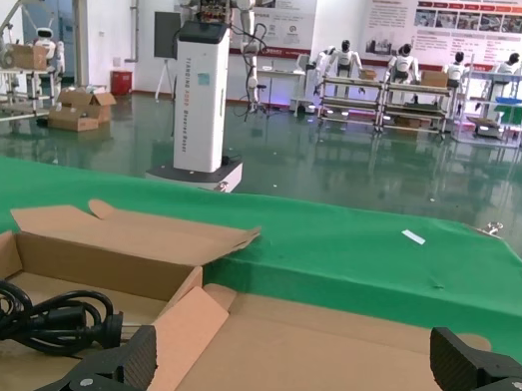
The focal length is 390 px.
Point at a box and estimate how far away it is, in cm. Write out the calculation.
Pixel: (431, 79)
Endpoints: (422, 77), (448, 80)
Size in pixels = √((448 − 422)² + (80 − 77)²) = 26 px
Actual size ≈ 36.1 cm
Distance from the camera = focal length × actual size ÷ size in pixels = 390 × 36.1 ÷ 26 = 541.5 cm
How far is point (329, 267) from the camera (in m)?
0.548
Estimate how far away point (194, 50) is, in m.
2.472
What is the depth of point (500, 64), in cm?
575.5
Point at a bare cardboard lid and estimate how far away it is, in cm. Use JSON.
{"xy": [163, 238], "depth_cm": 56.7}
